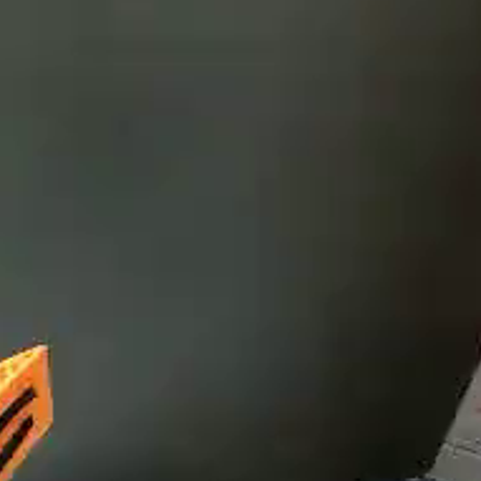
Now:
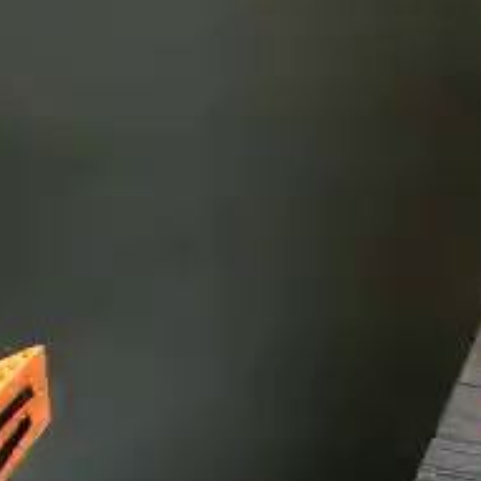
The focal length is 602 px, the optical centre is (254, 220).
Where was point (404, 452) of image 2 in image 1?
[441, 401]
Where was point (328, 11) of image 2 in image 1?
out of view
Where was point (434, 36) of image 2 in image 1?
out of view
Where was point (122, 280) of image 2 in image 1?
[196, 183]
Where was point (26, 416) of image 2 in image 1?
on the gripper
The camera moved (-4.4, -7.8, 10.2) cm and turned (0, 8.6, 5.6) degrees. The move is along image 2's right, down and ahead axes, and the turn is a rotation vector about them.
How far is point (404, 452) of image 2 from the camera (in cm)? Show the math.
In image 1: (441, 401)
Lens distortion: small
With the camera's turn undone = (441, 401) rotated by (0, -8.6, -5.6) degrees = (362, 380)
Shift in y = 380 - 452 = -72 px
Pixels from centre = 380 - 220 = 160 px
Depth = (focal length * move down - pixels from centre * move ahead) / shift = (602 * (-7.8) - 160 * 10.2) / (-72) = (-4695.6 - 1632) / (-72) = -6327.6 / (-72) = 87.9 cm
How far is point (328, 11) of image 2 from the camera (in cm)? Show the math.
In image 1: out of view, so can't triangulate
Depth ~ 42.4 cm
